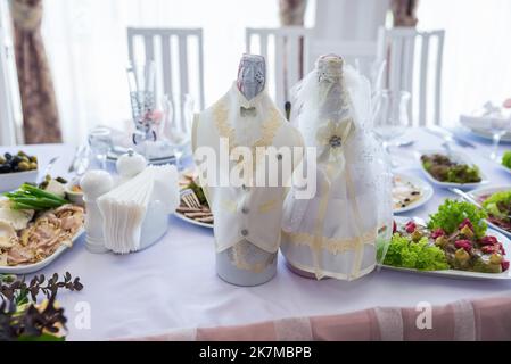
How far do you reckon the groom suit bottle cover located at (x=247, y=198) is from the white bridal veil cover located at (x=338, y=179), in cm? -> The distance is about 13.4 cm.
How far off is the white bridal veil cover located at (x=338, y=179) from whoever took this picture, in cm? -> It's 109.6 cm away.
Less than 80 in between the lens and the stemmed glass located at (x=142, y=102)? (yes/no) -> yes
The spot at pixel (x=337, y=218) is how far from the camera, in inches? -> I'd say 43.3 in.
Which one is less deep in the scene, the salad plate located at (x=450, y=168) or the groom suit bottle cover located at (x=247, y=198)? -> Should be the groom suit bottle cover.
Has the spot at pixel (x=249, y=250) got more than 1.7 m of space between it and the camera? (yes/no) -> no
